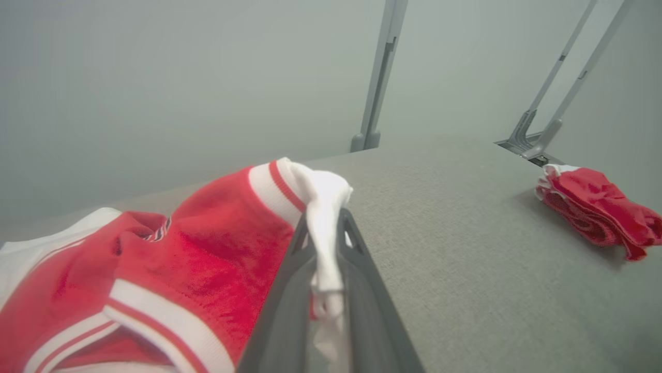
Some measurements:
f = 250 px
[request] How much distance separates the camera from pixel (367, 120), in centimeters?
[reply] Roughly 78.9 cm from the viewpoint.
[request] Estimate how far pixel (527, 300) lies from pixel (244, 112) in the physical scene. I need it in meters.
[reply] Best guess: 0.605 m.
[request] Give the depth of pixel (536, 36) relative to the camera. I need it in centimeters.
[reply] The depth is 92.1 cm.
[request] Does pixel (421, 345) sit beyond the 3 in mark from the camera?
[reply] Yes.
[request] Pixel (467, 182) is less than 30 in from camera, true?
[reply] Yes.
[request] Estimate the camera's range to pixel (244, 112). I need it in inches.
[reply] 23.3 in, roughly.
